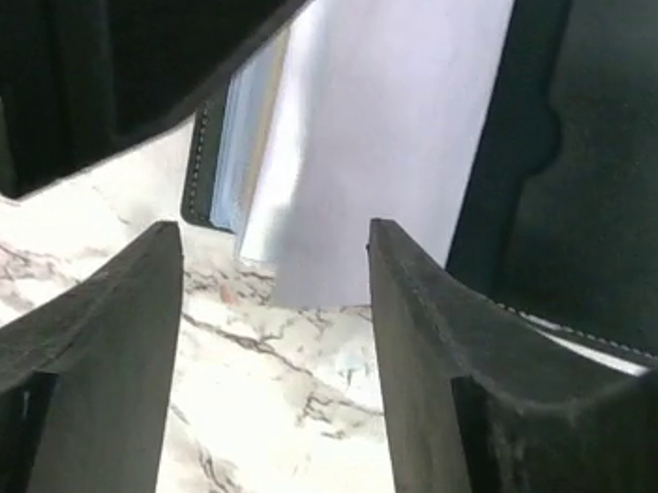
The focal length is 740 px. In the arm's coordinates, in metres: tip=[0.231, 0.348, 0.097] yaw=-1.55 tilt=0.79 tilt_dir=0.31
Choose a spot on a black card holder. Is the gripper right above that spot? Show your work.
Black card holder: at (632, 169)
Going straight down, the gripper lands at: (329, 195)
Error right in the image ≈ 0.076 m
Error up in the image ≈ 0.006 m
Image right, in the arm's axes = (cos(yaw), sin(yaw)) = (cos(-1.55), sin(-1.55)) = (0.021, -1.000)
Image up, in the arm's axes = (-sin(yaw), cos(yaw)) = (1.000, 0.021)
Move = error right × image right + error up × image up = 0.076 × (0.021, -1.000) + 0.006 × (1.000, 0.021) = (0.008, -0.076) m
New position = tip + move = (0.231, 0.348) + (0.008, -0.076) = (0.239, 0.272) m
Distance to move = √(0.008² + (-0.076)²) = 0.076 m
Lined up (within 0.02 m)? 0.076 ≥ 0.02, so no
